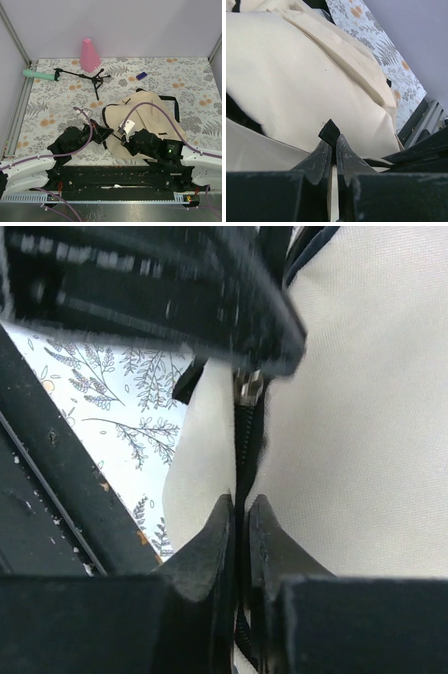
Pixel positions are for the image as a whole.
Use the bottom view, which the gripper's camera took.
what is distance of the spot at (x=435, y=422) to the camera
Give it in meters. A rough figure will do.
Roughly 0.18 m.
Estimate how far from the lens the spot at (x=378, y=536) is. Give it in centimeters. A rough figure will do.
Maybe 18 cm.
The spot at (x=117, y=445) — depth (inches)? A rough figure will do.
It's about 11 in away.
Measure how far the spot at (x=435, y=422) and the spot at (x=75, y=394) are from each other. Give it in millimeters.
About 221 mm.
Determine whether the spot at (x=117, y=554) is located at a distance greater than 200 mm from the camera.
Yes
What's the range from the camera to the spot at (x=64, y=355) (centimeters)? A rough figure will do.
Approximately 28 cm.
